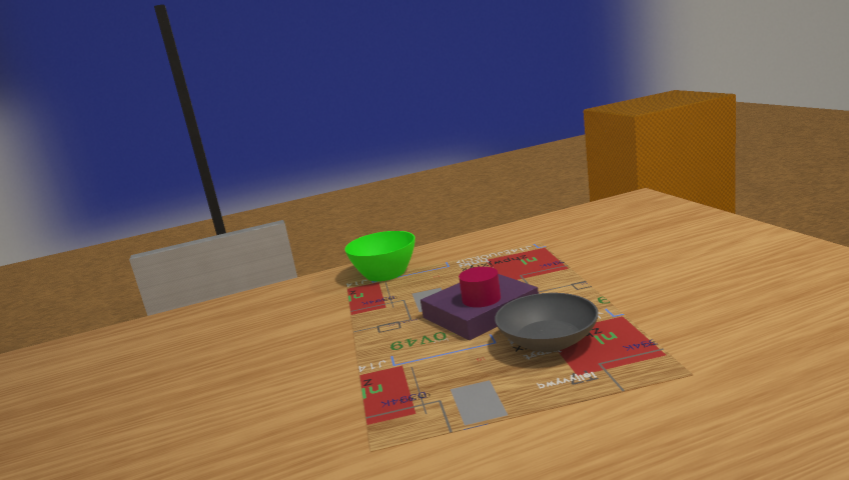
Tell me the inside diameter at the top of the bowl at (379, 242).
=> 8.5 cm
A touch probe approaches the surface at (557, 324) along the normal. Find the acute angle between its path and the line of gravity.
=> 2 deg
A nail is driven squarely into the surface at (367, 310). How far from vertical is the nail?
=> 0 deg
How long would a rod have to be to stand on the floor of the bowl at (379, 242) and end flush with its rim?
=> 3.5 cm
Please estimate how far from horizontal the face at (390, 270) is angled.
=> 61 deg
